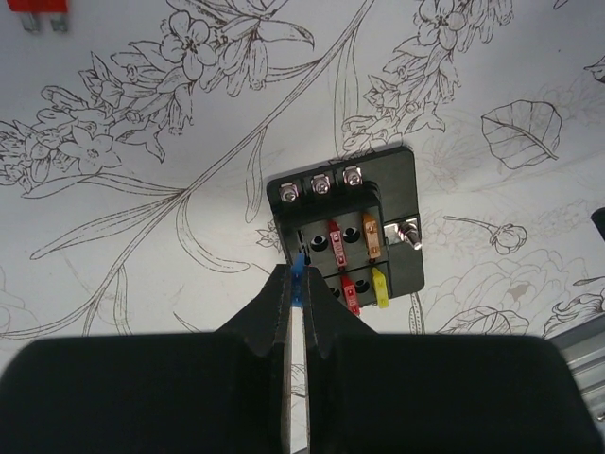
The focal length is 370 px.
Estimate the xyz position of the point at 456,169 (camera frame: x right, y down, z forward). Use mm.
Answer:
(76, -29, 183)

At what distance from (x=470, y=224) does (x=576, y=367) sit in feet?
0.54

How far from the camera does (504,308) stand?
0.766 feet

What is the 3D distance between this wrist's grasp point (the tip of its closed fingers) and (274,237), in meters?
0.04

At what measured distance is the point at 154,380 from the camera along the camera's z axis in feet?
0.10

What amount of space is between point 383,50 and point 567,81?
90mm

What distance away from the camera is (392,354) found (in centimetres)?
3.3

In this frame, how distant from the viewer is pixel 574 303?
0.786 ft

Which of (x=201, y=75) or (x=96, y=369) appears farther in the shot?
(x=201, y=75)

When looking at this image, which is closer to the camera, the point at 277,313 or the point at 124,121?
the point at 277,313

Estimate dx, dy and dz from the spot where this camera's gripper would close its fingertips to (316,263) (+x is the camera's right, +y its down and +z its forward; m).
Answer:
(0.012, -0.002, 0.023)

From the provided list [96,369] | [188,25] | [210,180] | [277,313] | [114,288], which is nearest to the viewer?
[96,369]

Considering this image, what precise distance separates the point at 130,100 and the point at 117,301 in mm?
104

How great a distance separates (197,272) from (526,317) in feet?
0.69

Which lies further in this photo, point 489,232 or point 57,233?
point 489,232

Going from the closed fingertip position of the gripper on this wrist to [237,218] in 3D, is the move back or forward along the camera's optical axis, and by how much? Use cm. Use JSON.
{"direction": "forward", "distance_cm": 3.0}

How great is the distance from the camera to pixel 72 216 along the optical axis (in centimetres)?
16.9

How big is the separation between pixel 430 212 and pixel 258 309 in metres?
0.13

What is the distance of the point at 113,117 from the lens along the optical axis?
152 mm

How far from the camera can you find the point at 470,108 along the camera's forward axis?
0.555 feet

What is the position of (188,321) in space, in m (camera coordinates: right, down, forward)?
(-0.064, 0.052, 0.206)

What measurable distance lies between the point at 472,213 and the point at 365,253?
68mm

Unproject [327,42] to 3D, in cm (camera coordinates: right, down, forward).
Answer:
(1.0, -7.5, 14.9)

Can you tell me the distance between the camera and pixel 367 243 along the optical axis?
166mm

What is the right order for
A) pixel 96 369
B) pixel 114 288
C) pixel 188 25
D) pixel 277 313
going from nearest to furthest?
pixel 96 369, pixel 277 313, pixel 188 25, pixel 114 288

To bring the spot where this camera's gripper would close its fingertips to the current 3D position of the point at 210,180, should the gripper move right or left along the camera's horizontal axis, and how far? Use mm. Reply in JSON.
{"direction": "left", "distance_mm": 36}

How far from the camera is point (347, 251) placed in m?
0.17
